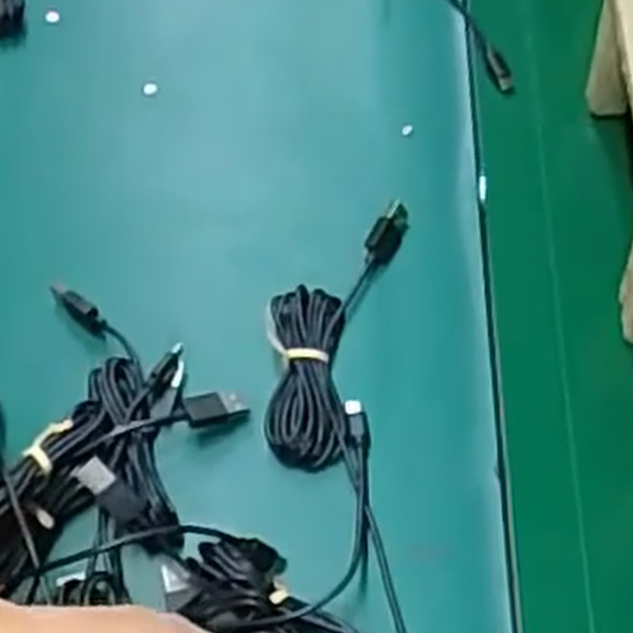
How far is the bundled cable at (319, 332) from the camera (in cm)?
54.4
